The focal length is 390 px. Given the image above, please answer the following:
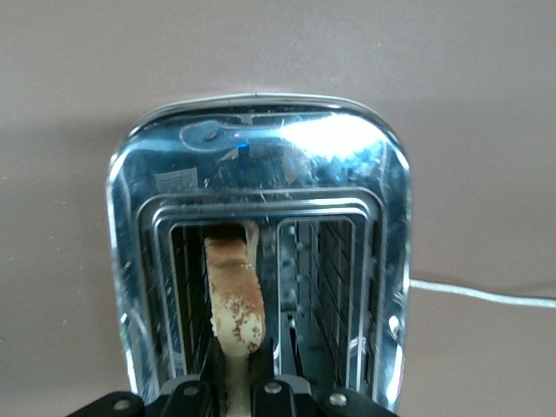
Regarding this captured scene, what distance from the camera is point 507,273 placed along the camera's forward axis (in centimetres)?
41.0

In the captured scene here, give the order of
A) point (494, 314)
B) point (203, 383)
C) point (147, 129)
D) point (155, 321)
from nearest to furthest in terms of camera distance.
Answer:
1. point (203, 383)
2. point (147, 129)
3. point (155, 321)
4. point (494, 314)

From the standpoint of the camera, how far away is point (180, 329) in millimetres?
206

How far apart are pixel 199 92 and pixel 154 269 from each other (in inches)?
8.01

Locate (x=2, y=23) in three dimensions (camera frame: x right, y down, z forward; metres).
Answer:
(-0.231, -0.155, 0.320)

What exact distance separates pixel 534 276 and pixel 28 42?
0.54 m

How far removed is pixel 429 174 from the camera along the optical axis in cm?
37.7

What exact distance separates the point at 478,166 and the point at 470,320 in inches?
6.61

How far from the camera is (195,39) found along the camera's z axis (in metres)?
0.33

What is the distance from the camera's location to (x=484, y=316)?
1.382 feet

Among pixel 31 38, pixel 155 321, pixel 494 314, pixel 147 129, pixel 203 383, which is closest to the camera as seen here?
pixel 203 383

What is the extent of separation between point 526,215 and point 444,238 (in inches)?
3.33

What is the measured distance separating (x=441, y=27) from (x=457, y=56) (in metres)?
0.03

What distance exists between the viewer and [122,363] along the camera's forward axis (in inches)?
16.04

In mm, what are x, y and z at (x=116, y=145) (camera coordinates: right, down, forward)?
(-148, -58, 351)

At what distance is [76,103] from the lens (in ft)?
1.11

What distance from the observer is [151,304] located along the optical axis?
0.640 feet

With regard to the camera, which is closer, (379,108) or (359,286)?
(359,286)

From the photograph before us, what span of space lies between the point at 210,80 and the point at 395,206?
223 mm

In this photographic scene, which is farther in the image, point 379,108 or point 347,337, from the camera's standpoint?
point 379,108

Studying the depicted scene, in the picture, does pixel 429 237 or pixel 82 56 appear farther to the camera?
pixel 429 237

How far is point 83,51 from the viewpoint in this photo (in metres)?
0.33

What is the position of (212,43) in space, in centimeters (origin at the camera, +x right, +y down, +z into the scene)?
(-5.6, -14.2, 33.5)
